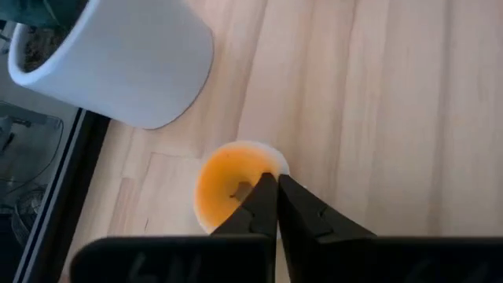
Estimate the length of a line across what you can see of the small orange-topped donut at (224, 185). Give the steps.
Physical span ≈ 4.5 cm
Edges: (194, 206), (272, 147)
Span in the image = √((272 − 194)² + (206 − 147)²) = 98 px
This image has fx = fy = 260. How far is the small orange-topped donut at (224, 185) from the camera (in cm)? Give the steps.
Distance from the camera = focal length × physical span ÷ span in the image = 260 × 4.5 ÷ 98 = 11.9 cm
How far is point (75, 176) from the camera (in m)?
0.193
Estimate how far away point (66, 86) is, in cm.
12.7
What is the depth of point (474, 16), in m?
0.097
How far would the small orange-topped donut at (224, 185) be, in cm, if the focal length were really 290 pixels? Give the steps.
Distance from the camera = focal length × physical span ÷ span in the image = 290 × 4.5 ÷ 98 = 13.3 cm
